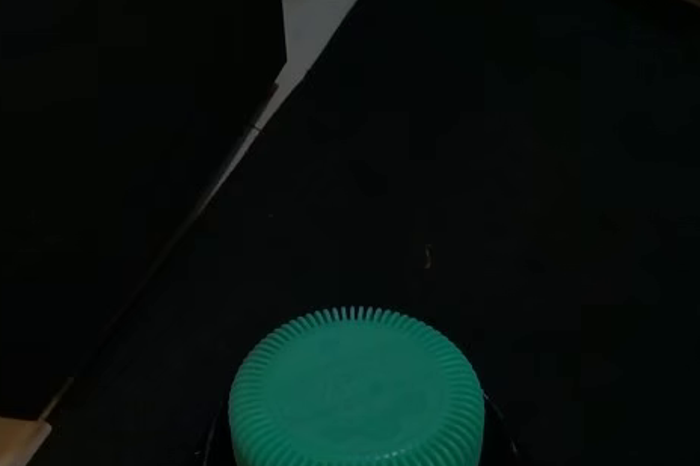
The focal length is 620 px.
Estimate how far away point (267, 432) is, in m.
0.070
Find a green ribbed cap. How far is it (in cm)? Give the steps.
Position in the image: (359, 412)
Edges: (233, 440), (480, 440)
Size in the image = 480 - 233 = 247 px
Actual size ≈ 2.9 cm
Distance from the camera = focal length · actual size / size in the image = 620 · 2.9 / 247 = 7.3 cm
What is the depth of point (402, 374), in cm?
7.4
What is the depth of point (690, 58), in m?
0.852
